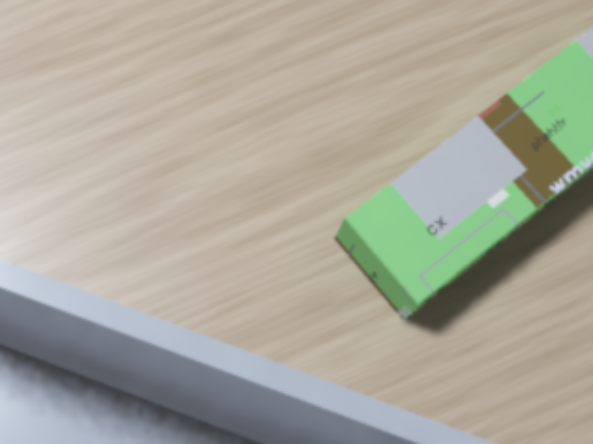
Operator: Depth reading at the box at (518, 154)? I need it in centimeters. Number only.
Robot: 54.0
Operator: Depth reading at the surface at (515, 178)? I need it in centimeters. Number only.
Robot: 53.6
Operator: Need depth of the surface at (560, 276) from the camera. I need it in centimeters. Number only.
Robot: 56.6
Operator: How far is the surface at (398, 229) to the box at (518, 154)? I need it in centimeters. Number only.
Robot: 6.8
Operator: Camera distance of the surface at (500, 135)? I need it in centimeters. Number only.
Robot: 54.1
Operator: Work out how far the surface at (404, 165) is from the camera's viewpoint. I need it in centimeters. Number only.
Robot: 57.4
